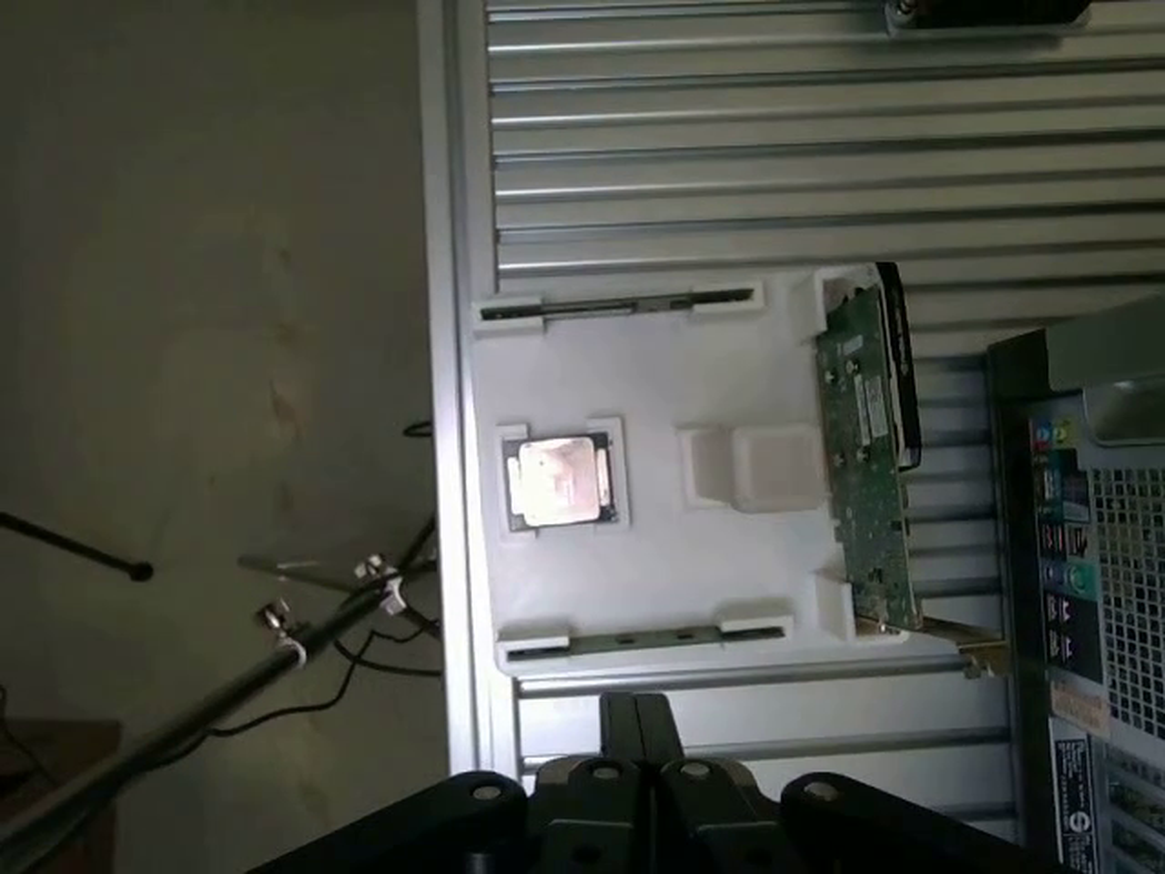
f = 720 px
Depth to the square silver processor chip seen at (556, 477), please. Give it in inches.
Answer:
Looks like 13.9 inches.
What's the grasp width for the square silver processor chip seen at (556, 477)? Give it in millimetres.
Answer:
roughly 51 millimetres
